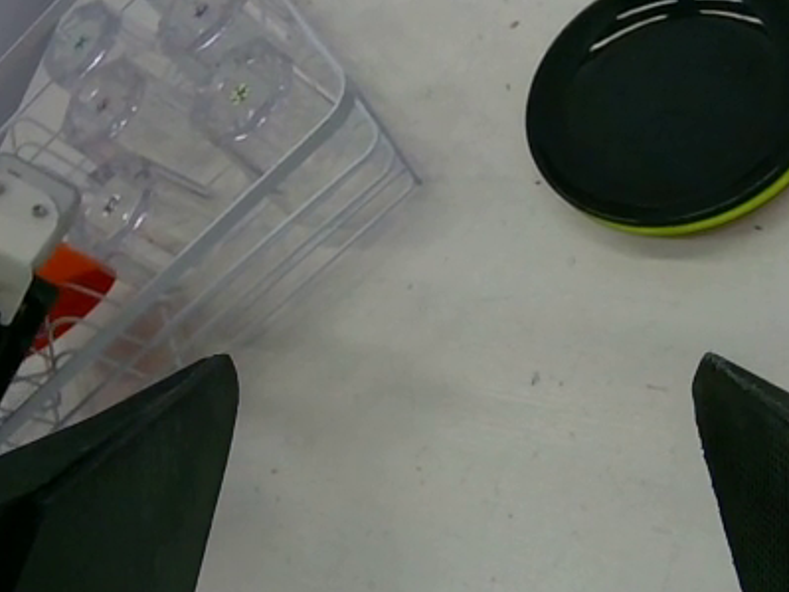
Would lifting the lime-green plate located at x=774, y=189 straight up in the picture leave it on the right side of the image?
=> Yes
To bring the lime-green plate located at x=774, y=189 to the middle of the view, should the viewport pan left or right?
=> Right
